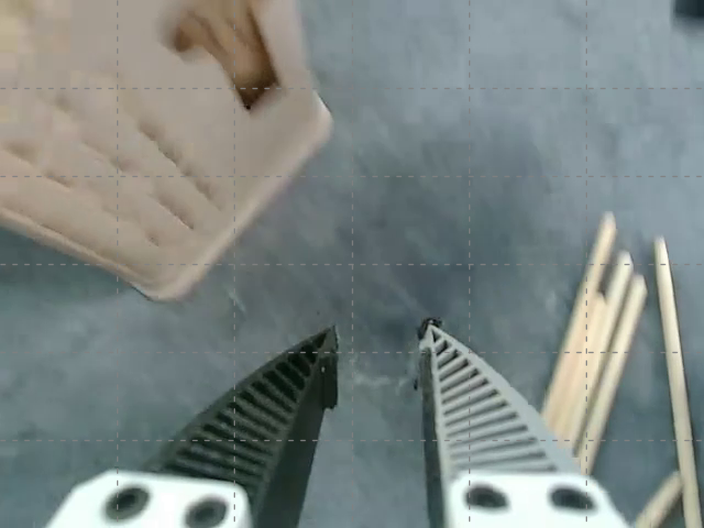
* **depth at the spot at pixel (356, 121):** 27.7 centimetres
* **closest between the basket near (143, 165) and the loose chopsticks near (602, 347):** the basket
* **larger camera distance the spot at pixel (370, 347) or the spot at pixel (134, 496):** the spot at pixel (370, 347)
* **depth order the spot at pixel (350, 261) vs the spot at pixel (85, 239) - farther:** the spot at pixel (350, 261)
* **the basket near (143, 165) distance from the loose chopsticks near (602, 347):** 20.5 centimetres
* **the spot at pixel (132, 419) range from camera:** 24.2 centimetres
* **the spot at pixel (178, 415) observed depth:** 24.0 centimetres
